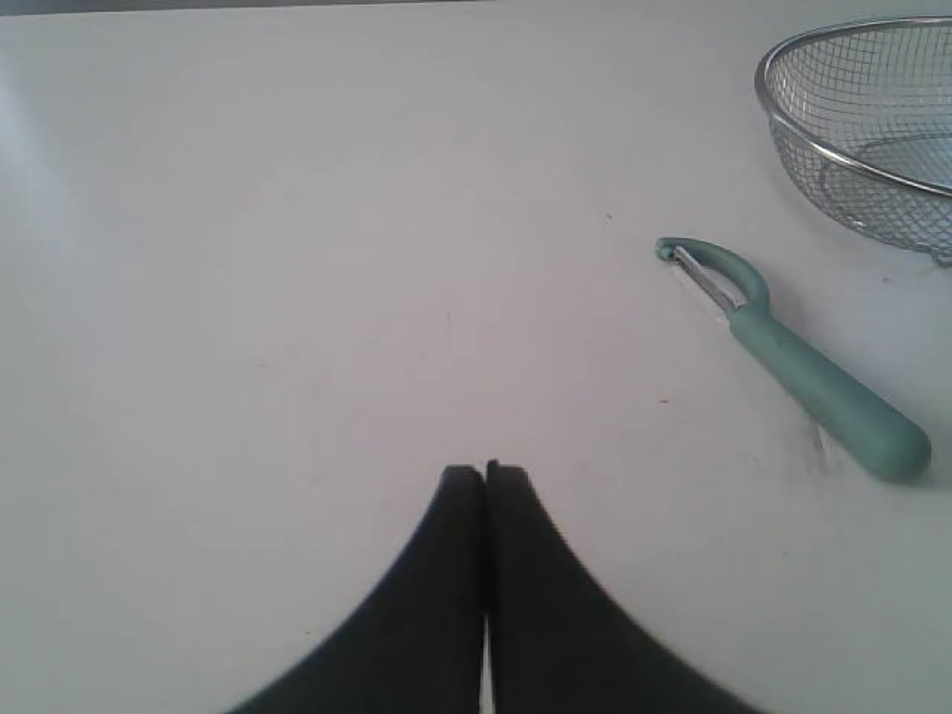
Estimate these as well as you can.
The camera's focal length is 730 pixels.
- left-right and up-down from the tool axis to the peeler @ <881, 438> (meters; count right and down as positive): [+0.143, +0.059]
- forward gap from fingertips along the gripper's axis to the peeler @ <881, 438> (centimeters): 13.2
